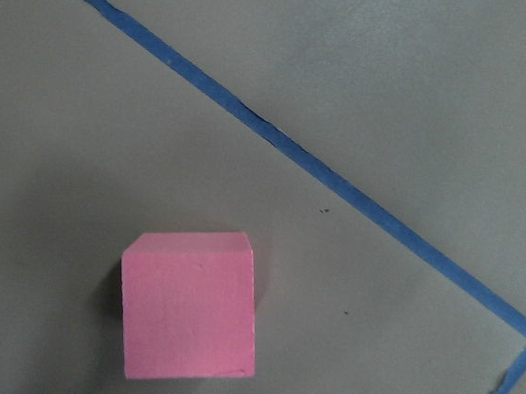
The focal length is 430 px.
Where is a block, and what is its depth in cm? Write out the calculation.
Pixel: (186, 281)
Opposite edges: (123, 306), (253, 304)
Size in pixels = sqrt((253 - 123)^2 + (306 - 304)^2) = 130 px
Physical size: about 6.1 cm
Distance = focal length * physical size / size in pixels = 430 * 6.1 / 130 = 20.2 cm
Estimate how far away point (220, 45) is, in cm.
25.7
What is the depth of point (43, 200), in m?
0.259
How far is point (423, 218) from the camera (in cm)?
26.4
